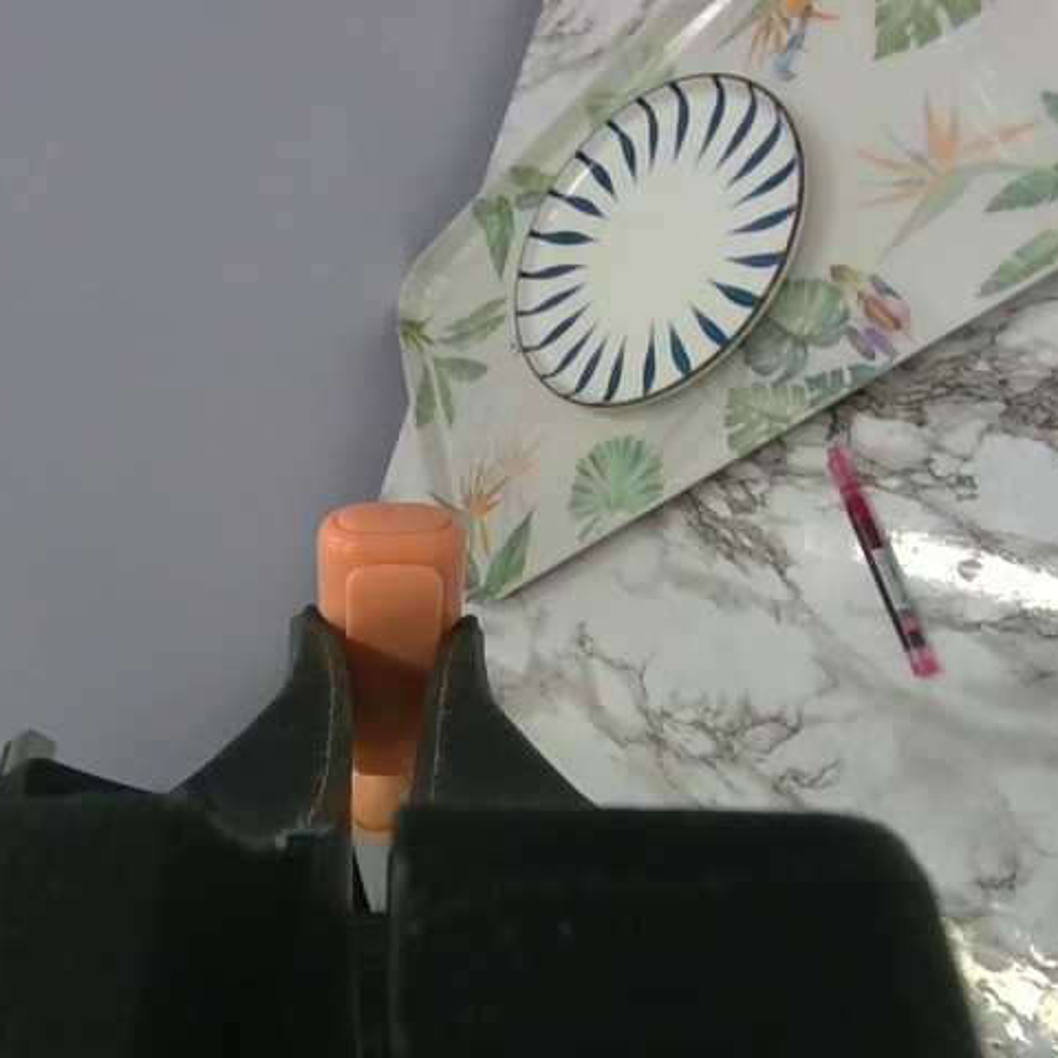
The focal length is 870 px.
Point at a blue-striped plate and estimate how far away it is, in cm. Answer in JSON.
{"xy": [662, 236], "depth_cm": 51.4}
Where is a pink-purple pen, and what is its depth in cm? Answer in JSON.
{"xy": [882, 563], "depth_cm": 39.0}
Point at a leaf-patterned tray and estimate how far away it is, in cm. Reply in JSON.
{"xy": [970, 126], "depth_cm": 39.9}
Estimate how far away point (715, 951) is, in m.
0.030
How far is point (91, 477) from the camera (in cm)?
60.5
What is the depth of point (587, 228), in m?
0.562
